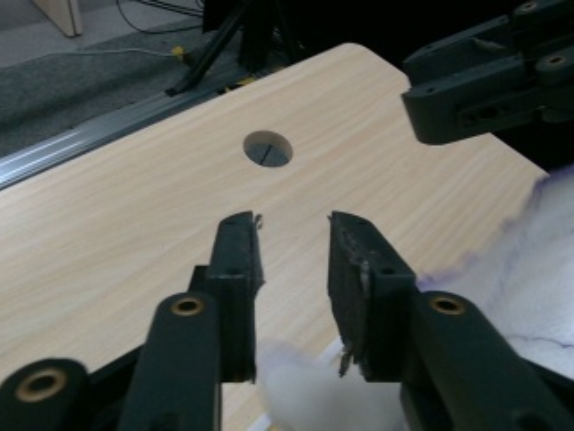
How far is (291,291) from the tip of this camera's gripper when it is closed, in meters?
0.188

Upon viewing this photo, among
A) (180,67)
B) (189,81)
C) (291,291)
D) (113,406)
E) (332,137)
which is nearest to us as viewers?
(113,406)

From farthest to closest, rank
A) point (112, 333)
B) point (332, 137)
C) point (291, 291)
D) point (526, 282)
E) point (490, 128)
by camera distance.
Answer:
point (332, 137)
point (291, 291)
point (112, 333)
point (490, 128)
point (526, 282)

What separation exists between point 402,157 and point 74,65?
1275 millimetres

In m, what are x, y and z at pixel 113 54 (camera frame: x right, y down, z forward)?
(-0.617, -0.572, 1.343)

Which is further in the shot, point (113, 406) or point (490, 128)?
point (490, 128)

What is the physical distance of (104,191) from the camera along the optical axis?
0.305 m

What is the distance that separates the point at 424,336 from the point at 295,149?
33.1 centimetres

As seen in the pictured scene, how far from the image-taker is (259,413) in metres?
0.240

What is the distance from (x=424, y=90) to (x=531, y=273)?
75mm

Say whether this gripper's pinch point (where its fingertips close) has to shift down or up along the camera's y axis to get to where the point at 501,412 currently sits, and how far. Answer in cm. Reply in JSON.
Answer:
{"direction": "down", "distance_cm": 1.6}

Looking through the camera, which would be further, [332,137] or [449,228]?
[332,137]

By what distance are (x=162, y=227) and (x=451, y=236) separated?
0.257m

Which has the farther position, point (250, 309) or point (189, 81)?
point (189, 81)

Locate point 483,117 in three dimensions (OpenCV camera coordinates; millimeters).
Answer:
(71, -35, 145)

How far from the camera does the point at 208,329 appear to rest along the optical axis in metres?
0.065

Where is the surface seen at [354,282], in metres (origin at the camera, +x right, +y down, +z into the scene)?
(0.014, 0.014, 0.083)

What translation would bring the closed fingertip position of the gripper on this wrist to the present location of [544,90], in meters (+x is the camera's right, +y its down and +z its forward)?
(0.078, -0.046, 0.012)

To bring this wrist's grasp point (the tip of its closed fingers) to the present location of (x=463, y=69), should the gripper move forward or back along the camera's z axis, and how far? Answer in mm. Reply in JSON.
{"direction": "forward", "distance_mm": 54}

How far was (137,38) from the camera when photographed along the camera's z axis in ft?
4.681

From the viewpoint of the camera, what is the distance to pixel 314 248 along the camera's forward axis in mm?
322

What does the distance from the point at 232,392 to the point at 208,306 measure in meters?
0.198

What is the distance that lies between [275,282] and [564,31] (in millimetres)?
218

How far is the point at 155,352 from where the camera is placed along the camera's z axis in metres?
0.059

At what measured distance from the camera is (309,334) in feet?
0.915

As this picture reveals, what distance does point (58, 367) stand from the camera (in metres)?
0.059

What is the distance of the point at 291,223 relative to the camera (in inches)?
13.06
